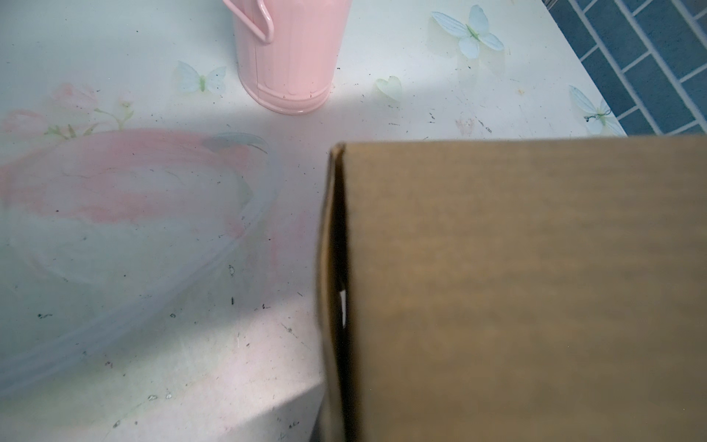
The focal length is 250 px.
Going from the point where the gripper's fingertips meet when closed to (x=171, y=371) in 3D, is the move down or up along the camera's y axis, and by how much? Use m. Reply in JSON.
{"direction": "down", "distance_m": 0.032}

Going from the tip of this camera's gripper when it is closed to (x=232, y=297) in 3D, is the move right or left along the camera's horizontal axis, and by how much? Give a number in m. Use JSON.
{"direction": "left", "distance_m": 0.084}

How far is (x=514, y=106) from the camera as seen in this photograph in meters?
0.35

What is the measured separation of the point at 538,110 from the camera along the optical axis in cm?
35.7

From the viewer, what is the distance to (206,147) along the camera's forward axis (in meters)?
0.22

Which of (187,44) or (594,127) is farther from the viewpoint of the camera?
(594,127)

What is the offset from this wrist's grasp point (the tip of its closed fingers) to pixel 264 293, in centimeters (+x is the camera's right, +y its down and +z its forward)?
(-6.2, -1.2, 10.3)

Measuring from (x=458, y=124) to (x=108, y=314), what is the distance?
1.244 feet

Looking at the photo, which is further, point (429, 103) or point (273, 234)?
point (429, 103)

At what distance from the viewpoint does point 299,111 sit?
0.24 meters

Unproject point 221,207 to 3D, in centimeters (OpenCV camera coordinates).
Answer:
(-10.2, -2.6, 20.6)

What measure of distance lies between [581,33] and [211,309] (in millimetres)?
746

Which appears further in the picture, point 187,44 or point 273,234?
point 187,44

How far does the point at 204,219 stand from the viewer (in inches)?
7.89

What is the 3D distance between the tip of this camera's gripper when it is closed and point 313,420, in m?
0.12

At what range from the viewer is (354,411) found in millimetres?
49

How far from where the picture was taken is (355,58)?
29.0 centimetres

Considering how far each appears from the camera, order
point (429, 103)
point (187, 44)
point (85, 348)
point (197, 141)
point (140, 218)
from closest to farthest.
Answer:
point (85, 348), point (140, 218), point (197, 141), point (187, 44), point (429, 103)

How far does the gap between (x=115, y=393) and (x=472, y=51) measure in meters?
0.52

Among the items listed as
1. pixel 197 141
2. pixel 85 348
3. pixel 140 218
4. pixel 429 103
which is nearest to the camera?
pixel 85 348

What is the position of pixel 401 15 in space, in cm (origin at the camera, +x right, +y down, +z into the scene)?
(7.8, -28.3, 33.3)

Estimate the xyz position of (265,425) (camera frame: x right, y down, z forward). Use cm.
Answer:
(-5.5, 12.1, 17.4)

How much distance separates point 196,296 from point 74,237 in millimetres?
92

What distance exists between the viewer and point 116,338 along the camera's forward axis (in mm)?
166

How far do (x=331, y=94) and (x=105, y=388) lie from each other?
0.29m

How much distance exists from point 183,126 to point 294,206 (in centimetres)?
11.6

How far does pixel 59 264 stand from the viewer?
16.9 cm
